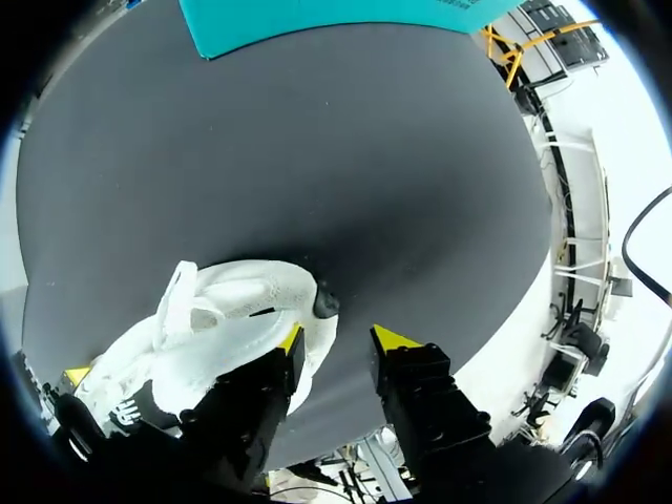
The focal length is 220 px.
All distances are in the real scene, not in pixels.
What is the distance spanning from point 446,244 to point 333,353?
13.6cm

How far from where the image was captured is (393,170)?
164mm

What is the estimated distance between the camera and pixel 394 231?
0.169 metres

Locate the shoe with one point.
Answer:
[231,327]

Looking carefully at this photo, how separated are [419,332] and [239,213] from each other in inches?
7.15

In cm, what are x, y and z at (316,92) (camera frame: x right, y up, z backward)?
(-1.6, 12.0, -14.2)

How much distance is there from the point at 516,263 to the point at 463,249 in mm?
119

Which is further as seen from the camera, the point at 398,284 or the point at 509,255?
the point at 509,255

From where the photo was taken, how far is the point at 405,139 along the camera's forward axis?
0.164 meters

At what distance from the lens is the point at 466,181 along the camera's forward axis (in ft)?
0.606

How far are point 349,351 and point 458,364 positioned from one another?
153 mm

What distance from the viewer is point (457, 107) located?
0.176 meters

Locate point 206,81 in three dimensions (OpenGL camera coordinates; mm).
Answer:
(-106, 135, -118)

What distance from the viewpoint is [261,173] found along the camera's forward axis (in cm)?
14.1

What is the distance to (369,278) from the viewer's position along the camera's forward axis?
168 millimetres

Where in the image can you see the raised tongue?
(185, 294)

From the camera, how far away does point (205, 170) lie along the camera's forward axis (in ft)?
0.425

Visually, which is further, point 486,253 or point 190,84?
point 486,253

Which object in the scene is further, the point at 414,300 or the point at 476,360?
the point at 476,360
